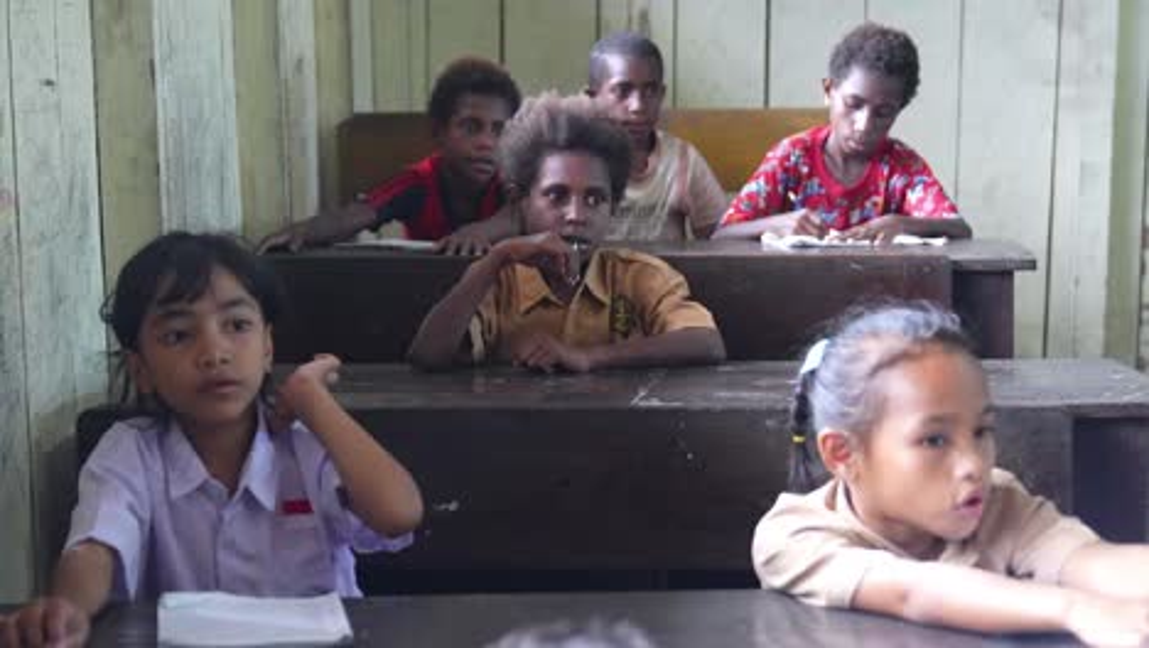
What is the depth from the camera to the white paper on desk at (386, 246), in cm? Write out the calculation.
Edge pixels: (338, 244), (436, 249)
Real size across the line of sight ≈ 19.7 cm
Size in the image = √((436 - 338)² + (249 - 244)²) = 98 px
Focal length ≈ 1620 px
Distance from the camera = focal length · real size / size in the image = 1620 · 19.7 / 98 = 325.7 cm
